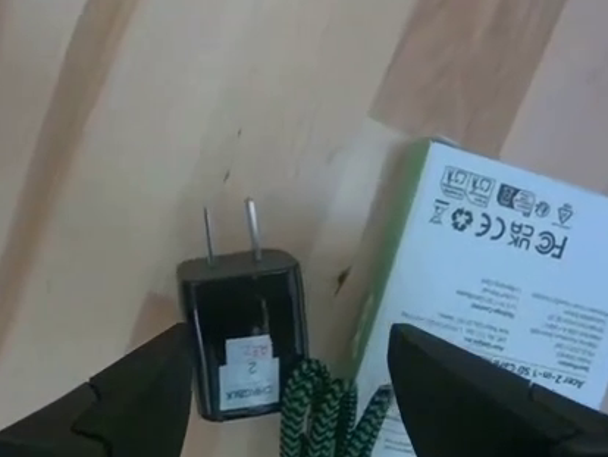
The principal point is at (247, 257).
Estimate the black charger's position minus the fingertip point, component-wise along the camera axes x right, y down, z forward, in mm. [-12, 0, 11]
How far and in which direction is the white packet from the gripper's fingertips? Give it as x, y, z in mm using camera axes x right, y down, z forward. [69, -3, 38]
